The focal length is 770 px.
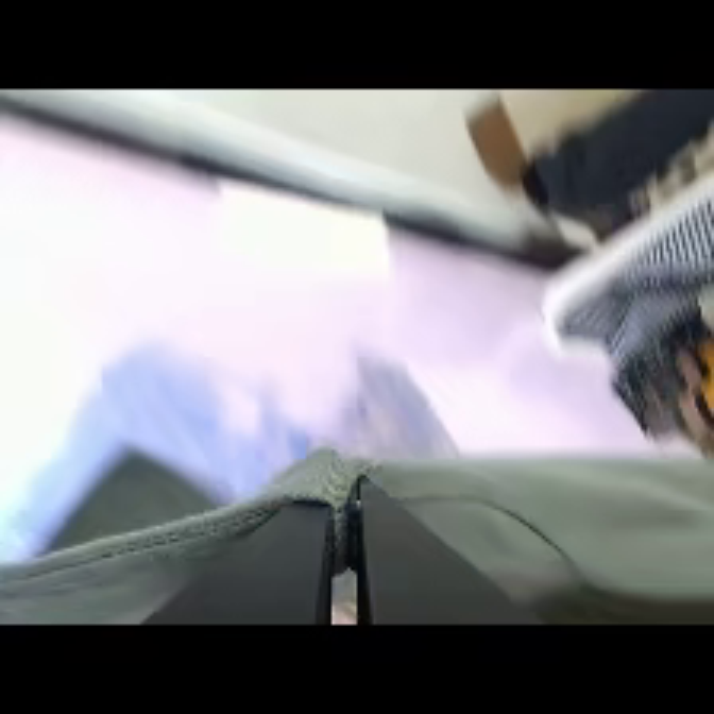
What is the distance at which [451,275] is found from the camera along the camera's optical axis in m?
1.116

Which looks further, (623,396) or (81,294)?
(623,396)

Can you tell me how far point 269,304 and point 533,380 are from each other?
41.3 centimetres

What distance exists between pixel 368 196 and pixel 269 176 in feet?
0.532

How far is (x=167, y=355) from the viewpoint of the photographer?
786 millimetres

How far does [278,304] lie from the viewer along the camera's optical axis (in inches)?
35.42

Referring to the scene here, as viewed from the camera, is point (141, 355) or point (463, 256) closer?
point (141, 355)

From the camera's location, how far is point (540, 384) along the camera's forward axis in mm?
1083

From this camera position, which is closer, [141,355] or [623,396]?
[141,355]

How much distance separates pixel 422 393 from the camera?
94.7 cm

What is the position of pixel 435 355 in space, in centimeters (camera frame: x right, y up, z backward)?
(13.3, 1.7, -99.4)

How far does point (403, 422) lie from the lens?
0.903 meters

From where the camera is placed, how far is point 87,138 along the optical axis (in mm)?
902

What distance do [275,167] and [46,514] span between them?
593mm

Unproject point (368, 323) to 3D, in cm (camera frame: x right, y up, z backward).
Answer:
(4.5, 5.7, -96.1)

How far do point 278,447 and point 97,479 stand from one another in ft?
0.630

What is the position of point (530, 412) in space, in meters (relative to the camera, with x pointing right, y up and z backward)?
(0.268, -0.060, -1.035)

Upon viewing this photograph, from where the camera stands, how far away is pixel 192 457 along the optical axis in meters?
0.737

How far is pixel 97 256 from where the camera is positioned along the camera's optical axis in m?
0.812

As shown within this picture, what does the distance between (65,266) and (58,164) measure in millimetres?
148

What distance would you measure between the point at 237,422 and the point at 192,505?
0.356ft
